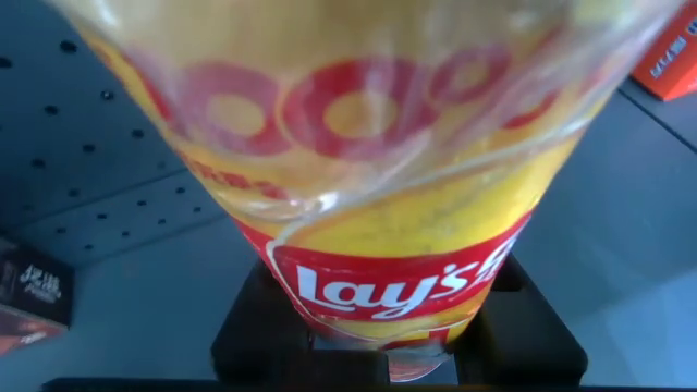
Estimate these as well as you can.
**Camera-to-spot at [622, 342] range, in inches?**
7.9

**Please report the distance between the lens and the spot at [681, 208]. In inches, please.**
9.7

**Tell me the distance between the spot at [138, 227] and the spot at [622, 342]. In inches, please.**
11.8

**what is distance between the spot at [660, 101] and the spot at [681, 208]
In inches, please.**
4.1

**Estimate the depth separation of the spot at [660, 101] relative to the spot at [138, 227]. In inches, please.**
2.5

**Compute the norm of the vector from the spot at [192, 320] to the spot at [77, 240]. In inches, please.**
3.4

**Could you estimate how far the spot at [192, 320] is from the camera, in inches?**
8.5

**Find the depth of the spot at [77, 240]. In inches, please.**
8.7

